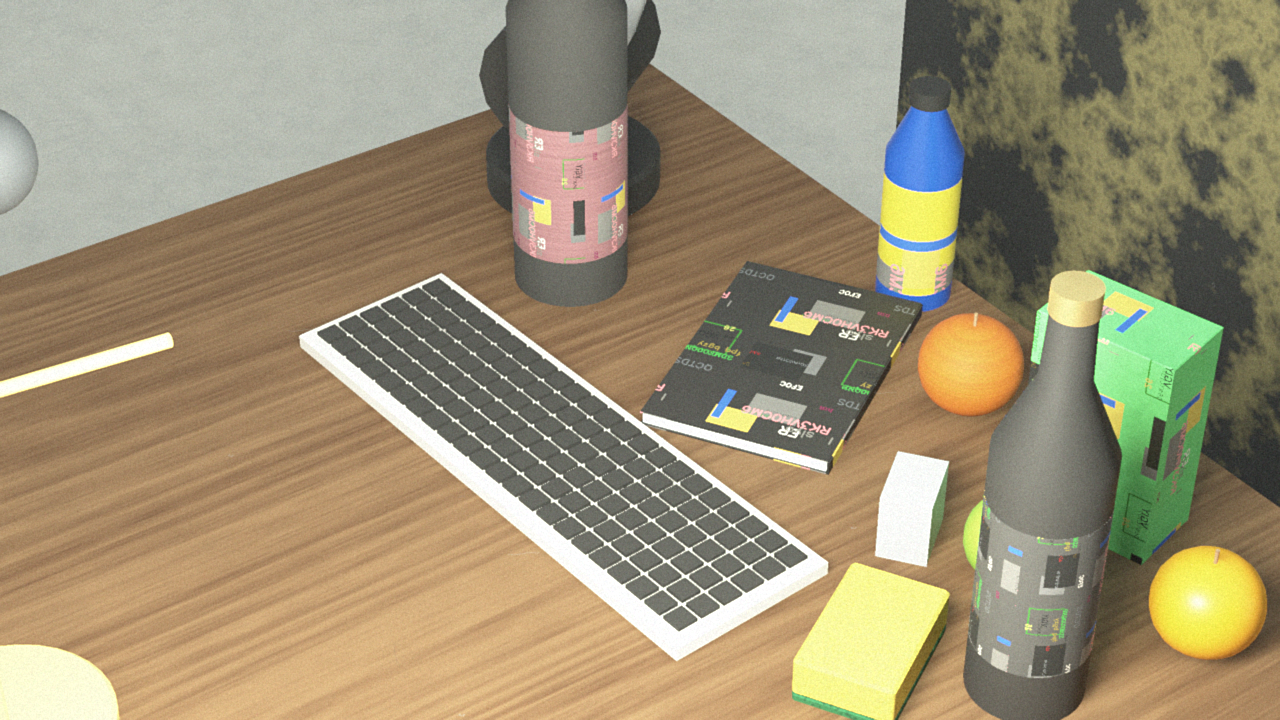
Which is at less depth: the sponge at (870, 645) or the bottle at (921, 199)?
sponge
Is the surface at (1004, 119) or is the block at (911, 508) the farther one from the camera?
surface at (1004, 119)
Of the book at (783, 366) and the surface at (988, 469), which lies nearer to the camera?
surface at (988, 469)
Tell me the distance from the camera to the surface at (1121, 517). (Unit: metres) Just the number.
1.56
Depth-wise, the surface at (391, 660) or the surface at (404, 319): which comes first?
surface at (391, 660)
How far into the scene is the surface at (90, 532), counting from the camera in metres? Just the number.
1.59
